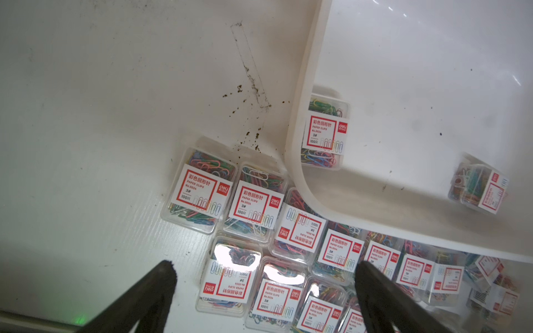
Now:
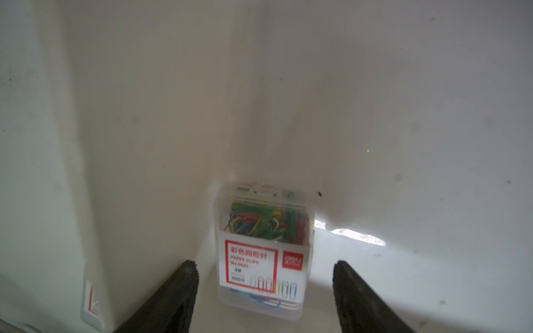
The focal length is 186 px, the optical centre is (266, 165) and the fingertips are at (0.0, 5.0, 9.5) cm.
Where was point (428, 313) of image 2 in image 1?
[385, 180]
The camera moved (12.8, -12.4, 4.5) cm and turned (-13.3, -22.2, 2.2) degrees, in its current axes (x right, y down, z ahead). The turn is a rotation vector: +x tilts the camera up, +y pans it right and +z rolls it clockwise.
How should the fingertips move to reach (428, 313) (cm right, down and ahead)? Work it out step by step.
Same point in image 1: (385, 180)
Lens distortion: small
Corrected for the turn = (385, 180) rotated by (13.3, 22.2, -2.2) degrees = (533, 124)
Shift in y = 124 - 313 = -189 px
Pixels from centre = 124 - 165 = -41 px
Depth = (focal length · move down - pixels from centre · move ahead) / shift = (186 · (-12.4) - (-41) · 4.5) / (-189) = (-2306.4 - (-184.5)) / (-189) = -2121.9 / (-189) = 11.2 cm
Right of the camera ≈ 9.8 cm
Down from the camera ≈ 8.3 cm
From the fingertips = (right, down, depth) - fingertips = (9.8, 8.3, 11.2) - (0.0, 5.0, 9.5) = (9.8, 3.3, 1.7) cm
If I closed now, would that point be between the fingertips? no
